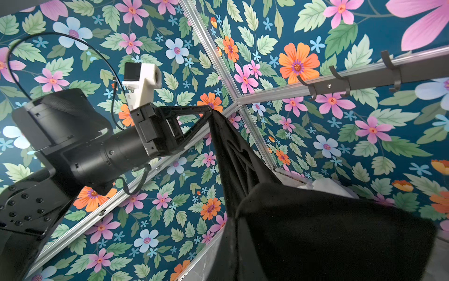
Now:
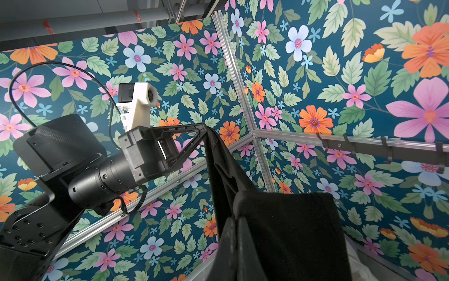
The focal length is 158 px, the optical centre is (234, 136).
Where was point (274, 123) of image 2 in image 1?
[256, 83]
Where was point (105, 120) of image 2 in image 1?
hidden
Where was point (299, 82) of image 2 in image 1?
[269, 16]
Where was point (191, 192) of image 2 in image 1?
[178, 178]
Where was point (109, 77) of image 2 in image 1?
[45, 63]
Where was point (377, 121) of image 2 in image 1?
[375, 36]
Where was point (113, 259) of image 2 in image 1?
[106, 258]
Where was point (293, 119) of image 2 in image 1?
[274, 70]
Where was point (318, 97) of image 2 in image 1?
[295, 28]
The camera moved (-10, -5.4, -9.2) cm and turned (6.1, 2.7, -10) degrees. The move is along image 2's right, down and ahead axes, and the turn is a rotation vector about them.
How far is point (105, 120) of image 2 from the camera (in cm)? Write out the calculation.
In image 1: hidden, so can't triangulate
Estimated depth ≈ 55.0 cm
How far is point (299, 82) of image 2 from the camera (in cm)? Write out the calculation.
In image 1: (269, 16)
Lens distortion: small, but non-square pixels can throw off triangulation
Estimated depth ≈ 51.6 cm
